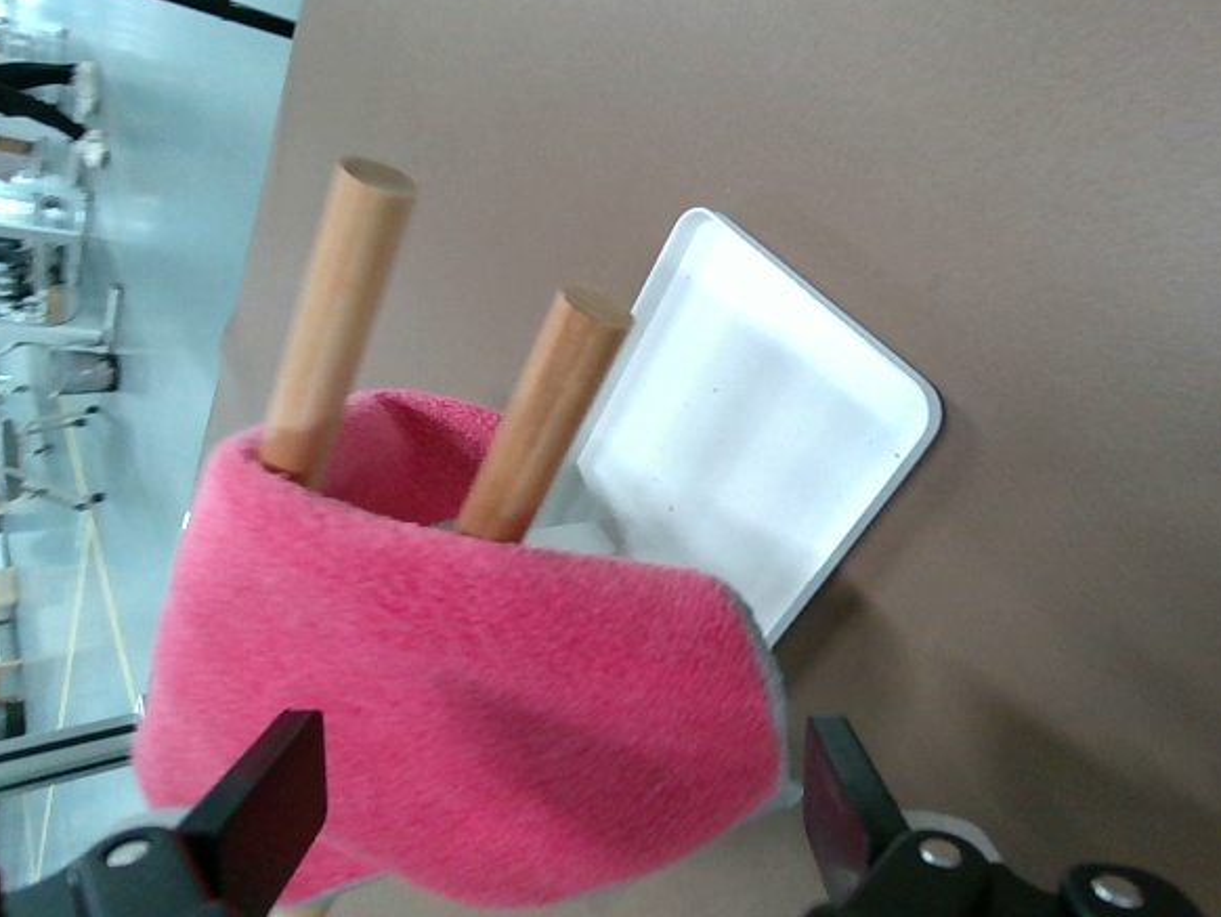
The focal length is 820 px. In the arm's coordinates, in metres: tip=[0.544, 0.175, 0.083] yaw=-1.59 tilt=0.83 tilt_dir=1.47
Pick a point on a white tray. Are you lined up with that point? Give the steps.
White tray: pixel (754, 424)
Where the gripper would land if it went straight down: (568, 729)
Gap right in the image ≈ -0.019 m (as if seen from straight overhead; perspective puts the point's pixel right of the landing spot)
Gap up in the image ≈ 0.059 m
Image right, in the arm's axes = (cos(yaw), sin(yaw)) = (cos(-1.59), sin(-1.59)) = (-0.019, -1.000)
Image up, in the arm's axes = (-sin(yaw), cos(yaw)) = (1.000, -0.019)
Move = gap right × image right + gap up × image up = -0.019 × (-0.019, -1.000) + 0.059 × (1.000, -0.019) = (0.059, 0.018) m
New position = tip + move = (0.544, 0.175) + (0.059, 0.018) = (0.603, 0.193) m
Length of the move = √(0.059² + 0.018²) = 0.062 m
Lined up (within 0.02 m)? 0.062 ≥ 0.02, so no
